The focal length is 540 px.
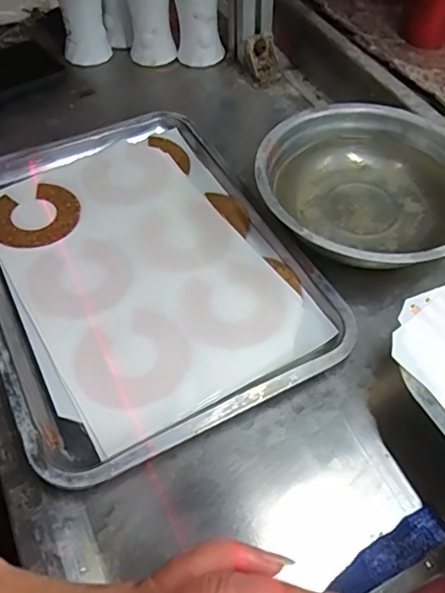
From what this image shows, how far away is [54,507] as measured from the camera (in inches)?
13.70

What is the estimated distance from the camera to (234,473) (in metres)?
0.364

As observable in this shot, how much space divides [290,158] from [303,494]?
1.028 feet

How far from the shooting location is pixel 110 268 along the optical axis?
0.464 m

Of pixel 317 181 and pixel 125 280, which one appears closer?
pixel 125 280

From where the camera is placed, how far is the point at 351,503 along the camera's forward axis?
0.357 metres

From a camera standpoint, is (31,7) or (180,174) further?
(31,7)

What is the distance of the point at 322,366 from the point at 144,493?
152mm

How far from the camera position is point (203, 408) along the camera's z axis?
0.382 metres

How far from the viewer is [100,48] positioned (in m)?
0.680

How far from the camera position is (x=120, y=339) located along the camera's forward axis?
1.389ft

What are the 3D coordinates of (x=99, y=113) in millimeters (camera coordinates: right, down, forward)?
(-150, -224, 649)

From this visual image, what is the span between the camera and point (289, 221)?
1.435ft

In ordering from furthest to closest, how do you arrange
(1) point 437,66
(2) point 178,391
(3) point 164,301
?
1. (1) point 437,66
2. (3) point 164,301
3. (2) point 178,391

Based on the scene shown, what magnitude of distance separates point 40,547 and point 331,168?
409 millimetres

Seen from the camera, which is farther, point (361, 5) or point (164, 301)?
point (361, 5)

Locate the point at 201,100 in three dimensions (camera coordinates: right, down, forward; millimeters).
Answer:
(-26, -245, 664)

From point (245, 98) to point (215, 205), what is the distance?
0.209 meters

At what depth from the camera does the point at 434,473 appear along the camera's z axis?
363 millimetres

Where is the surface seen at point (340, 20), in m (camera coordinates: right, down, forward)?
(0.154, -0.362, 0.694)

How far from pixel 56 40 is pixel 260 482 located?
63.8 cm

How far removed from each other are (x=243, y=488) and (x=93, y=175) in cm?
34.5

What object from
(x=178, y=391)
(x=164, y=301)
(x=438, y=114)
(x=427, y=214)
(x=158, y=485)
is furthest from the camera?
(x=438, y=114)
